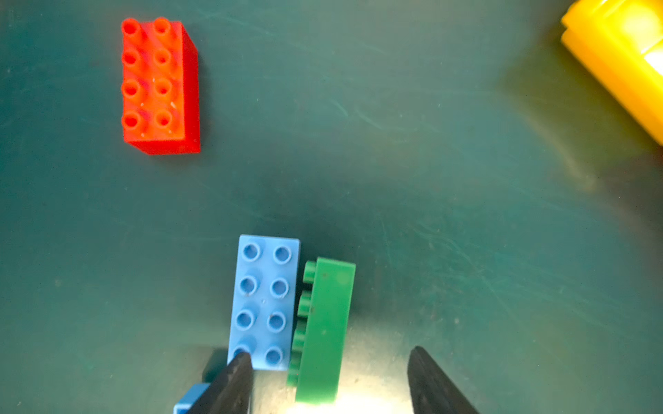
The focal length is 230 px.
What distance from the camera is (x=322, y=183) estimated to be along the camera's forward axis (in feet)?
0.488

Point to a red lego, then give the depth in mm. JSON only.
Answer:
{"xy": [158, 86], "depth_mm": 125}

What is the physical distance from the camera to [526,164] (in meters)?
0.157

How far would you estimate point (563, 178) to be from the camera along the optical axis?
0.516 ft

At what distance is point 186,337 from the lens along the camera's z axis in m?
0.137

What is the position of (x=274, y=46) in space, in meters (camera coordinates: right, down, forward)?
(-0.035, -0.112, 0.154)

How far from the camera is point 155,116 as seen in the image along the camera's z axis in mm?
124

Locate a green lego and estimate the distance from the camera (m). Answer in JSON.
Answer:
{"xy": [324, 329], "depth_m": 0.111}

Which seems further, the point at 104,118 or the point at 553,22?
the point at 553,22

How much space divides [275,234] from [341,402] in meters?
0.102

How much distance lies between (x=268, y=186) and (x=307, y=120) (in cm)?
4.8

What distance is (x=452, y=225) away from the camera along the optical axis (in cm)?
15.1

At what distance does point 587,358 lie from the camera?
14.9 centimetres

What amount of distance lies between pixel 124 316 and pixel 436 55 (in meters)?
0.253

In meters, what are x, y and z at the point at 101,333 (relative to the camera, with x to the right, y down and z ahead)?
(-0.132, 0.057, 0.136)

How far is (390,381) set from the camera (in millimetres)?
142

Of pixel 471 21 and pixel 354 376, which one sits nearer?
pixel 354 376

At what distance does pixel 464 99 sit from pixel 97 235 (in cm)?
24.7

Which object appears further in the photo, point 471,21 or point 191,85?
point 471,21

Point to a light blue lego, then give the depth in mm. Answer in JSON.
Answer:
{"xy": [263, 301], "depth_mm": 122}
